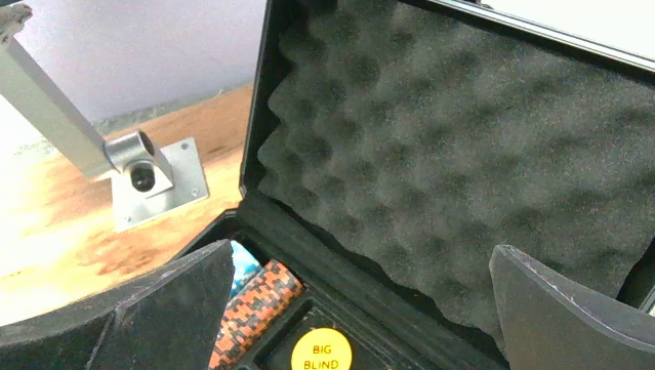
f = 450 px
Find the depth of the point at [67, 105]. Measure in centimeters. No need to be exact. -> Close to 42 cm.
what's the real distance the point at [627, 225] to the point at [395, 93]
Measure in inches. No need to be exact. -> Roughly 7 in.
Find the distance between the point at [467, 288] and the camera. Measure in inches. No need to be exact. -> That's 12 in.
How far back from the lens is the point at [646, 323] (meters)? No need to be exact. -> Its depth is about 0.07 m.
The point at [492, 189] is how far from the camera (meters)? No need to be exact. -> Looks like 0.27 m.
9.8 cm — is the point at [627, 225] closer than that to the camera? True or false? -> false
